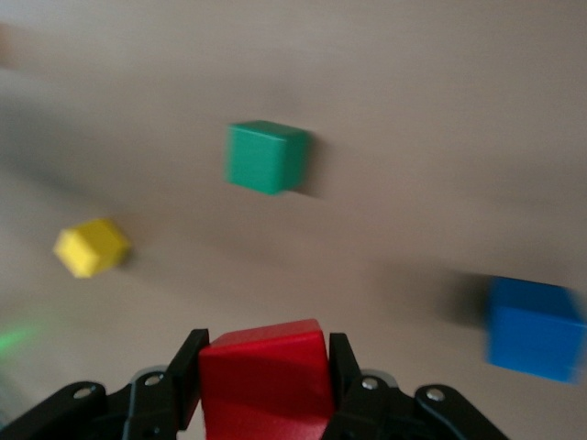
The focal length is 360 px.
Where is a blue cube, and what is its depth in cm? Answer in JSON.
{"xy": [534, 328], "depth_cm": 23.0}
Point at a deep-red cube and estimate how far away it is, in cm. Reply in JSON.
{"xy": [266, 372], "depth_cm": 13.7}
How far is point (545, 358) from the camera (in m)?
0.233
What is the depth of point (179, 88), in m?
0.346
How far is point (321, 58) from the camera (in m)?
0.280
